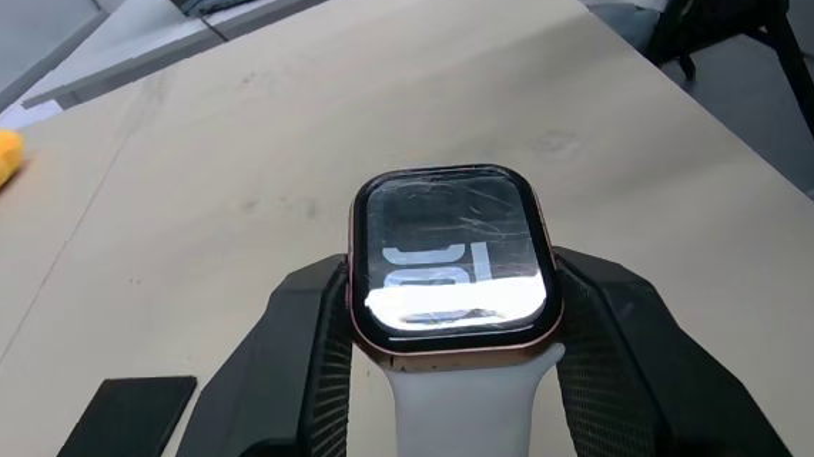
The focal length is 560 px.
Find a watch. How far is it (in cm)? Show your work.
Pixel: (455, 302)
Edge pixels: (378, 365), (558, 360)
Apparent span = √((558 − 378)² + (365 − 360)²) = 180 px
Real span ≈ 2.7 cm
Depth = focal length × real span ÷ apparent span = 560 × 2.7 ÷ 180 = 8.4 cm
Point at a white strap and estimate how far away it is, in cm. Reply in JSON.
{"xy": [465, 420], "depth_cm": 8.5}
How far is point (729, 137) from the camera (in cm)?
25.0
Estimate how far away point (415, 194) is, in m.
0.101
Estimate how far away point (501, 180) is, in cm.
10.3
